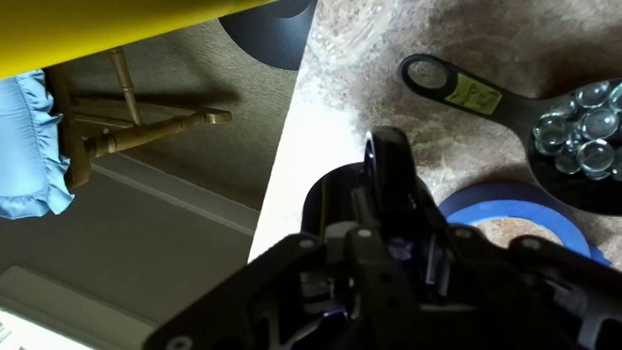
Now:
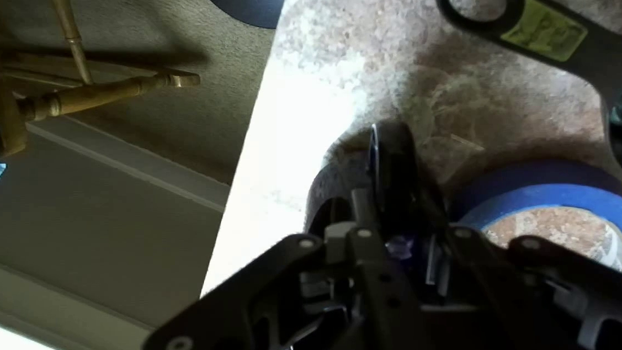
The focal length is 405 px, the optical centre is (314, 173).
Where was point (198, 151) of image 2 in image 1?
[230, 180]
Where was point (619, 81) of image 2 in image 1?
[529, 127]
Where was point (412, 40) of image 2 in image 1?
[391, 97]
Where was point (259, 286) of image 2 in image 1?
on the gripper
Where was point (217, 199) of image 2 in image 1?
[247, 223]
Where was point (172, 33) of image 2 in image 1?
[207, 76]
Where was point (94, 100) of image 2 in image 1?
[143, 138]
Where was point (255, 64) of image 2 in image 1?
[280, 101]
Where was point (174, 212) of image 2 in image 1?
[208, 236]
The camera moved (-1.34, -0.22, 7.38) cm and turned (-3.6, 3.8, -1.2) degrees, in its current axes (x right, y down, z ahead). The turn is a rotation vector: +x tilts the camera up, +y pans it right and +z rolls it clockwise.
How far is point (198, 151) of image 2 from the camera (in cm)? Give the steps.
In image 1: (230, 180)
Lens distortion: small
Without the rotation = (230, 180) rotated by (3.6, -3.8, 1.2) degrees = (202, 152)
Disparity in x = 202 - 198 = 4 px, too small to triangulate
Estimated depth ≈ 98.1 cm
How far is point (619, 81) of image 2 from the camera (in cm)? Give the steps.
In image 1: (529, 127)
Lens distortion: small
Without the rotation = (529, 127) rotated by (3.6, -3.8, 1.2) degrees = (499, 107)
Disparity in x = 499 - 619 = -120 px
Pixels from centre = 499 - 314 = 185 px
Depth = (focal length × move right - pixels from centre × move ahead) / disparity = (405 × (-1.34) - 185 × 7.38) / (-120) = (-542.7 - 1365.3) / (-120) = -1908 / (-120) = 15.9 cm
